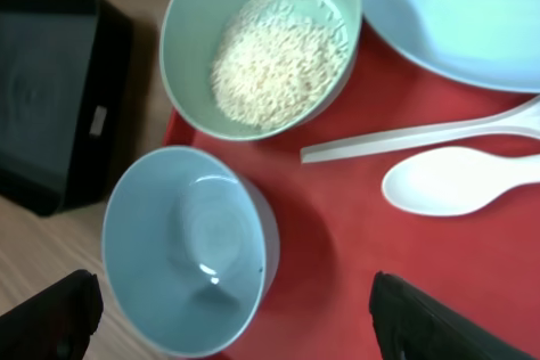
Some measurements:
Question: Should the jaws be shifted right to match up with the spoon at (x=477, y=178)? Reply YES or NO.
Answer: YES

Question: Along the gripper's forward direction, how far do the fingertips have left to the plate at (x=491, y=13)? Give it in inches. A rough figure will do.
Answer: roughly 5 in

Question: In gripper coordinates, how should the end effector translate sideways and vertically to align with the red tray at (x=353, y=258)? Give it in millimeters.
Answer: right 66 mm; down 69 mm

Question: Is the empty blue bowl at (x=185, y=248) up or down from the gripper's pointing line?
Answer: down

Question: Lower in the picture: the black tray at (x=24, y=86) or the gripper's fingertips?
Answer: the gripper's fingertips

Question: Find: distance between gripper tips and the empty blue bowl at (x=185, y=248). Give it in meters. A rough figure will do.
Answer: roughly 0.18 m

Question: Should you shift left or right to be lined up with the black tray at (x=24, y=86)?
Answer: left

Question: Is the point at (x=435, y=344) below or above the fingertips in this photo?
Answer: below

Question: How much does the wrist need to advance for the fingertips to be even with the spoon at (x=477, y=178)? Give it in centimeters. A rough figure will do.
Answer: roughly 8 cm

